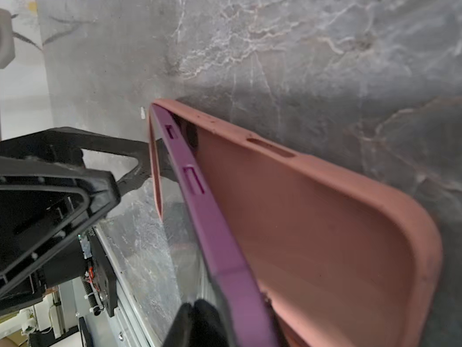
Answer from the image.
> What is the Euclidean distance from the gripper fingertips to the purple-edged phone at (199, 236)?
Estimated at 34 millimetres.
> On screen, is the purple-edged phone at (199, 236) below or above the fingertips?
In the frame, the purple-edged phone at (199, 236) is above the fingertips.
